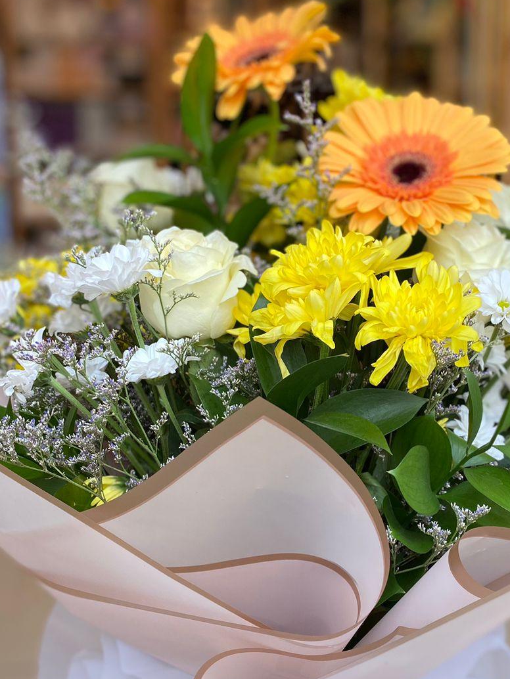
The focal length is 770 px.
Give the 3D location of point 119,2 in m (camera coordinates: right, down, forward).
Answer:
(-0.76, -1.89, 4.32)

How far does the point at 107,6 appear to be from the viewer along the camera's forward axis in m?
4.31

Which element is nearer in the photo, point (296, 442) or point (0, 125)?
point (296, 442)

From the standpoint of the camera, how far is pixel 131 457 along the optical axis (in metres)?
0.45

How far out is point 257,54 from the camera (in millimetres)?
542

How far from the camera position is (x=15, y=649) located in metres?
1.31

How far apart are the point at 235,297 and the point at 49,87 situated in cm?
430

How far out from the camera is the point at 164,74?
437cm

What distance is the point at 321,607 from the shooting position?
0.43m

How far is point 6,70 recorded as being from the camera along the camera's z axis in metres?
4.16

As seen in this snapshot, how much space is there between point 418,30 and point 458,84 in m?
0.35

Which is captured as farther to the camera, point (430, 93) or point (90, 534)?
point (430, 93)

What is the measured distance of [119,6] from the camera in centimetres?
432

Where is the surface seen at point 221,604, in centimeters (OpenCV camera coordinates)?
(-2, 13, 38)

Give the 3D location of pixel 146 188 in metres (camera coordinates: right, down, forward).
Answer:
(-0.08, -0.12, 0.59)

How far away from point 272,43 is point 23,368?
0.95 feet

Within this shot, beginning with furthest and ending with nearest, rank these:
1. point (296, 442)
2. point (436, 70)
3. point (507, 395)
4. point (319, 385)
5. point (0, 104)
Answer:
point (0, 104) → point (436, 70) → point (507, 395) → point (319, 385) → point (296, 442)

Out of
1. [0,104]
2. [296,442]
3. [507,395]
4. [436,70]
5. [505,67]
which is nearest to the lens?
[296,442]

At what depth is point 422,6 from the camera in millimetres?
2469

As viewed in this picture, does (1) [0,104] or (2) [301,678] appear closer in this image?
(2) [301,678]

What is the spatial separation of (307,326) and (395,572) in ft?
0.55

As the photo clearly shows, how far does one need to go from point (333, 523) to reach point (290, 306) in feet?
0.36

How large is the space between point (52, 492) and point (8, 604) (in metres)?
1.16
